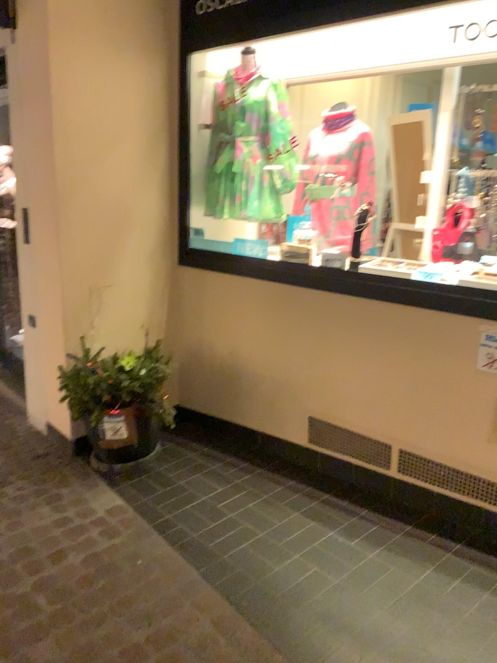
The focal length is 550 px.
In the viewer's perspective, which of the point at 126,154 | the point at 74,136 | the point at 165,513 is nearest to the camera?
the point at 165,513

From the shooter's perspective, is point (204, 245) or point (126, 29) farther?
point (204, 245)

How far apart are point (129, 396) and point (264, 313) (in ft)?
2.64

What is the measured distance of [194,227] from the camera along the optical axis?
10.8ft

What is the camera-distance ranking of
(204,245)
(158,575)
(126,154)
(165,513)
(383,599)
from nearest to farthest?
1. (383,599)
2. (158,575)
3. (165,513)
4. (126,154)
5. (204,245)

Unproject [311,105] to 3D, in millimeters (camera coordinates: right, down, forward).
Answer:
(434, -1566, 3818)

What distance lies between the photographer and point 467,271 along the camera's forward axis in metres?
2.44

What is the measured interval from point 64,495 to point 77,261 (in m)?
1.18

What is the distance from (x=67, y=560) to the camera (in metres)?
2.20

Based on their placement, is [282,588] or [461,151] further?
[461,151]

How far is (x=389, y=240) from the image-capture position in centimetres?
382

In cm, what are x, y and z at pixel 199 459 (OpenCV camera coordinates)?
(-26, 68, 297)

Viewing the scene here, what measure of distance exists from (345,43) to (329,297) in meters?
1.44

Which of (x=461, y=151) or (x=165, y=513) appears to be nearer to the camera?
(x=165, y=513)

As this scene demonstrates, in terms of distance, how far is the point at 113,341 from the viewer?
318 cm

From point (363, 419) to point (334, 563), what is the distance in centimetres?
66

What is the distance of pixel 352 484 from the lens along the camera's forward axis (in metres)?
2.57

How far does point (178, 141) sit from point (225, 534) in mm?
2086

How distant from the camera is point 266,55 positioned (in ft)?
10.5

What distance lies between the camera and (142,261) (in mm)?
3174

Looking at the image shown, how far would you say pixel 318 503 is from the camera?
2.49 m

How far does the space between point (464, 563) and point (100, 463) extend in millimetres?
1808

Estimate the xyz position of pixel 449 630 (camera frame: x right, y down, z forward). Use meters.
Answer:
(0.63, 0.94, 1.76)
